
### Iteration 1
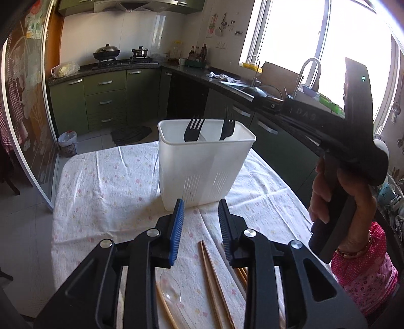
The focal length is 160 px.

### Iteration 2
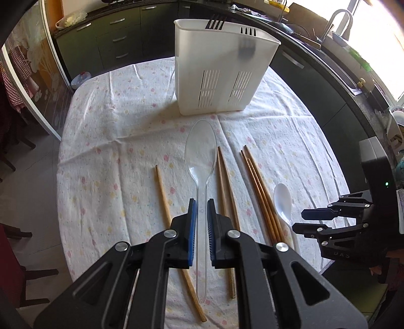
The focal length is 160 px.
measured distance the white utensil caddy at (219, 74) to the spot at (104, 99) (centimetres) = 25
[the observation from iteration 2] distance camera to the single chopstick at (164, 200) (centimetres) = 20
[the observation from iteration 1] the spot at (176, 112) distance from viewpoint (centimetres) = 144
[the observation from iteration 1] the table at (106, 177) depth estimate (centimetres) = 31
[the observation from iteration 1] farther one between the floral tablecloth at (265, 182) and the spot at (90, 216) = floral tablecloth at (265, 182)
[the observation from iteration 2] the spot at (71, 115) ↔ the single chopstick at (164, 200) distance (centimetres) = 29
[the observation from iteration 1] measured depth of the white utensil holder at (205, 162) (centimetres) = 22
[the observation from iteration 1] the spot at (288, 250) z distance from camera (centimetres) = 6
